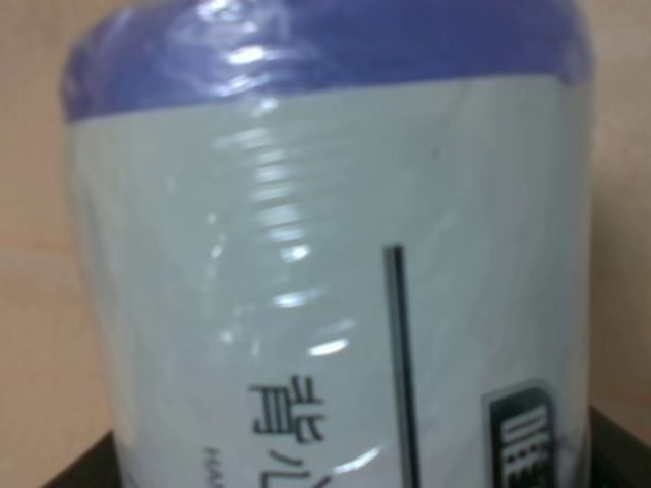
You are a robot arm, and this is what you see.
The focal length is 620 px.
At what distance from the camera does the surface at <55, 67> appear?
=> approx. 8.4 in
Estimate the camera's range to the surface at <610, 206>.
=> approx. 8.6 in
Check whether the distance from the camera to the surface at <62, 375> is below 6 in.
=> no
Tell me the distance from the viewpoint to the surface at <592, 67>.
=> approx. 8.4 in
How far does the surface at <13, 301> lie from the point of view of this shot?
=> approx. 8.7 in
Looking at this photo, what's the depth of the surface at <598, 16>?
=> approx. 8.4 in
